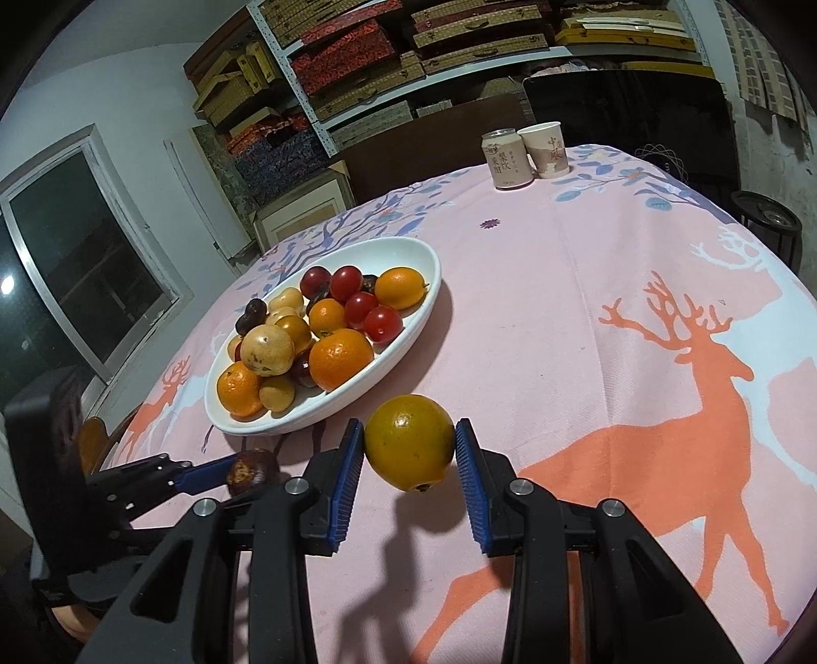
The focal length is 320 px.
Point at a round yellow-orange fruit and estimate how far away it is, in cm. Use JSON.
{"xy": [409, 442], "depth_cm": 10.9}
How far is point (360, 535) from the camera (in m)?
0.142
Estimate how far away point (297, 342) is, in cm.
26.2
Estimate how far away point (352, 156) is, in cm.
122.8
